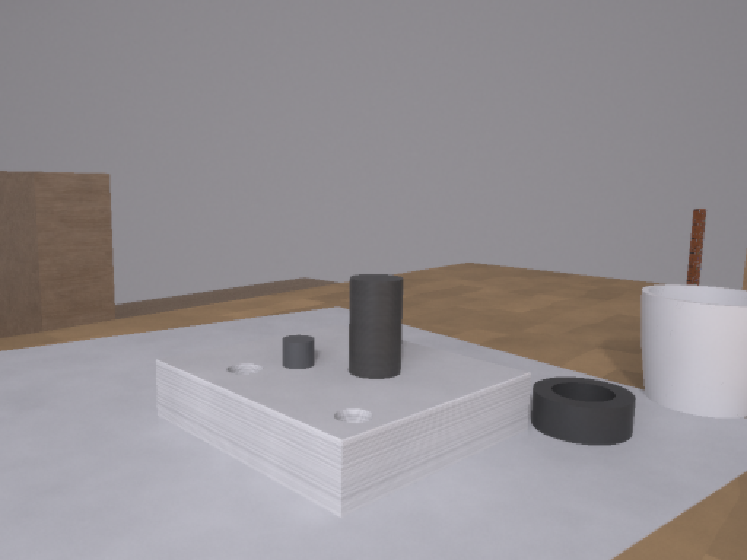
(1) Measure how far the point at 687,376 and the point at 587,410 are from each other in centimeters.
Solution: 8.4 centimeters
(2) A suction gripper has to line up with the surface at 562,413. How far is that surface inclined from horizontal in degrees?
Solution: 90°
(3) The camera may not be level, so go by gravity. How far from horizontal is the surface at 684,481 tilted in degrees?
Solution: 0°
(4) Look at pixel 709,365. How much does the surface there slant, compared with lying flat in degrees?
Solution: 83°
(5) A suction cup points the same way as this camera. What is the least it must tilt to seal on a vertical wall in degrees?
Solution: 9°
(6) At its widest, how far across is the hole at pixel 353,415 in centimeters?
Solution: 1.6 centimeters
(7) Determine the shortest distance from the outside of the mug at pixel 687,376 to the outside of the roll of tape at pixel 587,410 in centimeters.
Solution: 3.9 centimeters
